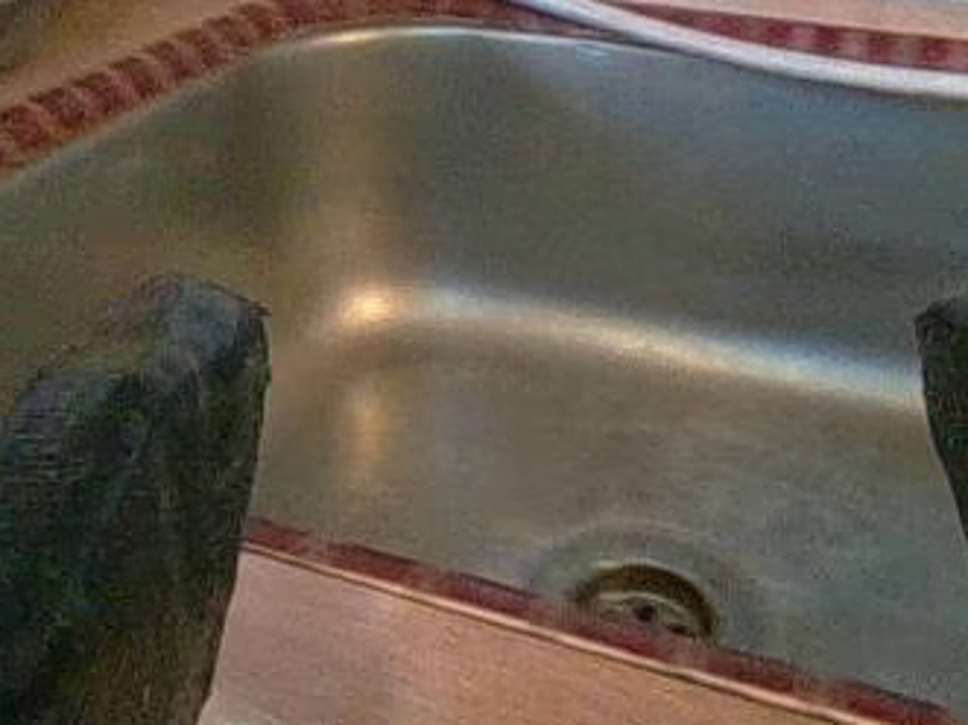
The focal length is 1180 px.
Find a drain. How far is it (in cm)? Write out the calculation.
Location: (644, 594)
Endpoints: (586, 581), (714, 612)
Size in the image = sqrt((714 - 586)**2 + (612 - 581)**2) = 132 px
Real size ~ 4.4 cm
Distance = focal length * real size / size in the image = 1180 * 4.4 / 132 = 39.3 cm
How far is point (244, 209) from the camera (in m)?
0.458
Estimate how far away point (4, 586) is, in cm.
6.1
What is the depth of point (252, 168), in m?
0.457
